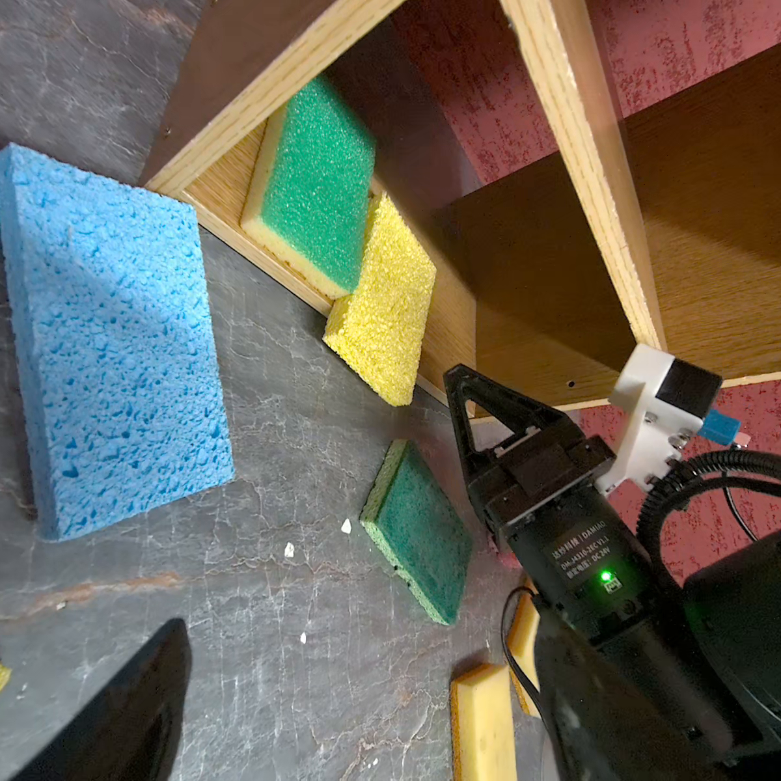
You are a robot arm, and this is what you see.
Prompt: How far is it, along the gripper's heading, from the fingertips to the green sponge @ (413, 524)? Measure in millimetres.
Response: 171 mm more.

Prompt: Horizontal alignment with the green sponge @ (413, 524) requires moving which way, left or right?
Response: Looks like right.

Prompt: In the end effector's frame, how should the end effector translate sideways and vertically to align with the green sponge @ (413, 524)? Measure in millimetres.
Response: Move the gripper 38 mm to the right and 127 mm down.

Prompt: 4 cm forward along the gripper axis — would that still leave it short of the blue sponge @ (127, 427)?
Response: yes

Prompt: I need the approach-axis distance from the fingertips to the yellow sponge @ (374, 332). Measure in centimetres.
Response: Roughly 20.0 cm.

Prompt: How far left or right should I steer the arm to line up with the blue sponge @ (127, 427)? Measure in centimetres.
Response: Around 8.6 cm to the left.

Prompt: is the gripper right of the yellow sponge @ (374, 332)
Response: no

